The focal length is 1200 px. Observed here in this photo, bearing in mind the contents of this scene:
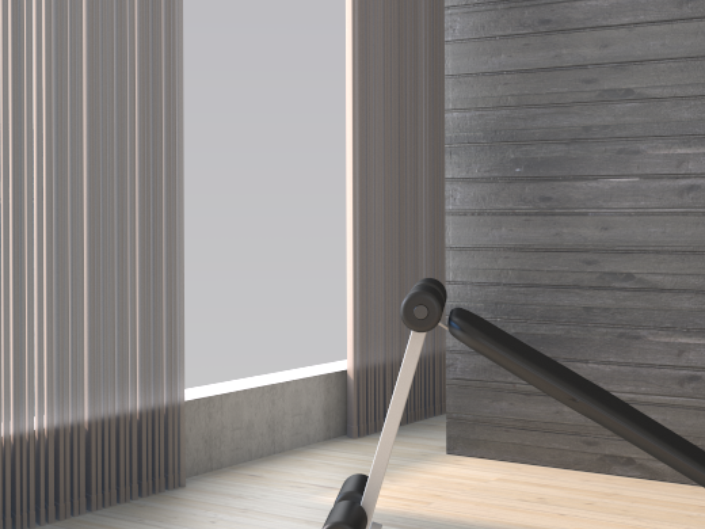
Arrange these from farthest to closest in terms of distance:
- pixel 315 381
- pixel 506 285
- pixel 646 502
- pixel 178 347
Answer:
pixel 315 381 > pixel 506 285 > pixel 178 347 > pixel 646 502

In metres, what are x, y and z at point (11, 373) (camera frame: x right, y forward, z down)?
(-0.96, 3.50, 0.31)

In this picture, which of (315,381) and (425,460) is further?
(315,381)

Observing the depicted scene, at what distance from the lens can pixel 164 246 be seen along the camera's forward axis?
12.9 feet

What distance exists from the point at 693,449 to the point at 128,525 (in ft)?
5.71

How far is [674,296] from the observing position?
389cm

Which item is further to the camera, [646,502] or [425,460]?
[425,460]

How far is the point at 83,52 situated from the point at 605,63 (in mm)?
1700

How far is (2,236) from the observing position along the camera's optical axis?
11.4ft

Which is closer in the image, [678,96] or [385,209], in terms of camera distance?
[678,96]

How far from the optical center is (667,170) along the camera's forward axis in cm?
389

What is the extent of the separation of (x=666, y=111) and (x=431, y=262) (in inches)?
61.2

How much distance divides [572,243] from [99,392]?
164 centimetres

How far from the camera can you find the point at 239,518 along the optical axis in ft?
11.8

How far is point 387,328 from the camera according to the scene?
4.92 metres

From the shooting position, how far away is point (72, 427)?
3.65m

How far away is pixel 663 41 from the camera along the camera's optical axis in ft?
12.7

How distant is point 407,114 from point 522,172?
0.94 m

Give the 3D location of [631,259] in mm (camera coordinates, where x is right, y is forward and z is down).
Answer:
(933, 3978, -15)

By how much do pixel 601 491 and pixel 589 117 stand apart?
4.08 ft

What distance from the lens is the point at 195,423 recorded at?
4162 millimetres

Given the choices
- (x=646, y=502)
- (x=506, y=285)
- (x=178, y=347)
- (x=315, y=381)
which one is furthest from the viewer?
(x=315, y=381)

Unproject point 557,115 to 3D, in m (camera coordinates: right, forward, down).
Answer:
(0.71, 4.11, -0.51)
